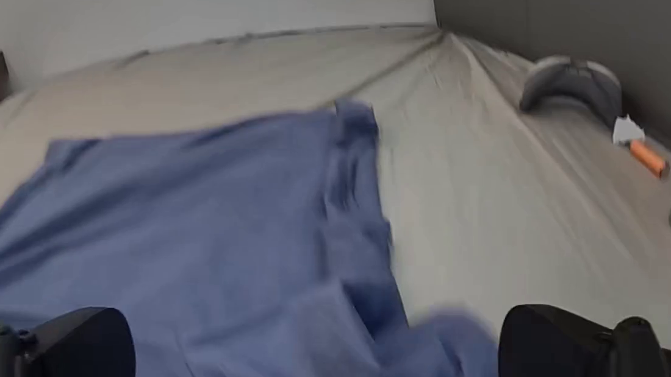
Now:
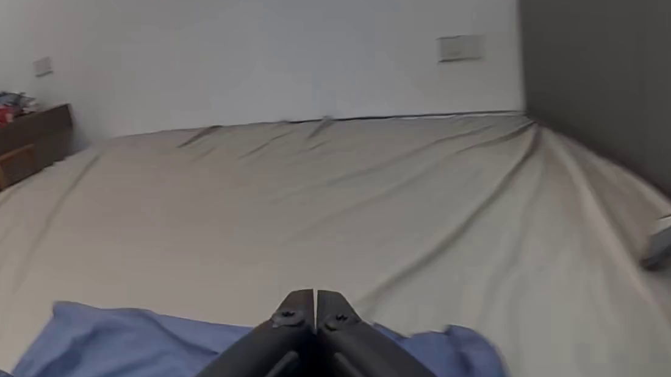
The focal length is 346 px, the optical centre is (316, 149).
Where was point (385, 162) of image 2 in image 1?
[297, 57]
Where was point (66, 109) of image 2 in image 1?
[1, 56]
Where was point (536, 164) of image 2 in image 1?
[435, 51]
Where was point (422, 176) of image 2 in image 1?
[329, 62]
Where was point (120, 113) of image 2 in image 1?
[52, 51]
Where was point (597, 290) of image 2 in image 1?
[475, 119]
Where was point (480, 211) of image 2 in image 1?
[377, 78]
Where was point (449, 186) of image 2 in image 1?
[352, 66]
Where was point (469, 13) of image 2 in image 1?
out of view
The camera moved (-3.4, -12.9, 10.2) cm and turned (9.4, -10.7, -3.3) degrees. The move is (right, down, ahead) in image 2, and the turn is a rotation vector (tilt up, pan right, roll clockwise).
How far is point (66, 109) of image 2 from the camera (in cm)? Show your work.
In image 1: (1, 56)
Lens distortion: too large to triangulate
Depth ≈ 160.4 cm
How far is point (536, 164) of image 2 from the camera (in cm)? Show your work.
In image 1: (435, 51)
Lens distortion: too large to triangulate
Depth ≈ 70.0 cm
